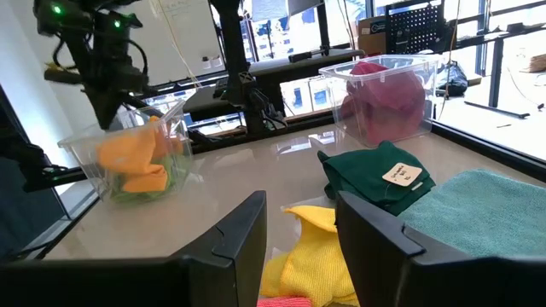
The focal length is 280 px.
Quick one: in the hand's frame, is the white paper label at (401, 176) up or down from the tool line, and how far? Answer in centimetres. Down 9.7 cm
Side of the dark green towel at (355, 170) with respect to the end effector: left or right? Right
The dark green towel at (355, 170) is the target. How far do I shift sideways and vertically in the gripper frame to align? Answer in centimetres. Right 9.5 cm, down 10.0 cm
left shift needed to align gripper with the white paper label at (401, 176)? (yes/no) No
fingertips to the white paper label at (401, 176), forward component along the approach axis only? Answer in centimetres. 23.4 cm
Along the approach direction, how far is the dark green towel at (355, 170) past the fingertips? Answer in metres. 0.259 m
